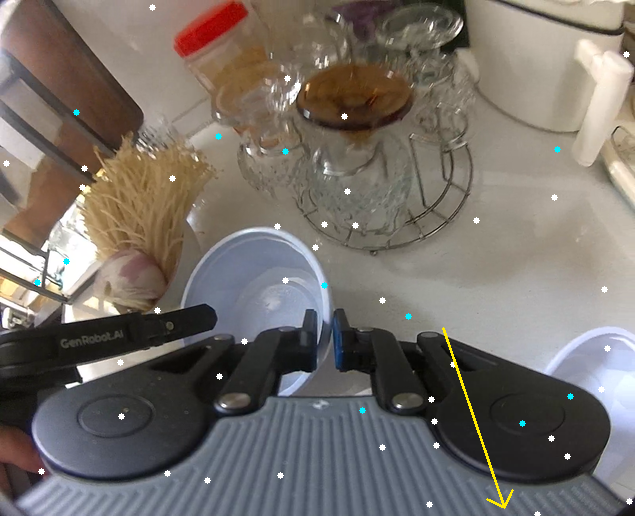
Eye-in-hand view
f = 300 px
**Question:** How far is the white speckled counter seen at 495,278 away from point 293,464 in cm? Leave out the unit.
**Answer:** 20.7

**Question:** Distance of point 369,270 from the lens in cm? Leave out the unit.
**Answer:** 23.4

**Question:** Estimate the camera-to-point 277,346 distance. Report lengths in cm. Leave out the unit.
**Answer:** 8.7

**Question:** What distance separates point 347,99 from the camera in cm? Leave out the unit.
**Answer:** 12.9

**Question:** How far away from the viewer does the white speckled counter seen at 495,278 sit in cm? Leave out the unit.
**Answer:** 19.4

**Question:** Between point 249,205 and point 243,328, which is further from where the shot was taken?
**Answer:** point 249,205

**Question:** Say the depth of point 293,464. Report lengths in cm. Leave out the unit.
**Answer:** 3.9

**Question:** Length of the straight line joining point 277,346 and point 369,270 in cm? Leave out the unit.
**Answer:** 15.6

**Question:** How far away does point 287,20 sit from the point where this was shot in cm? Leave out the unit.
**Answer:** 25.9

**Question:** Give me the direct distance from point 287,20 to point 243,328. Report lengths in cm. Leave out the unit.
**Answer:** 31.9

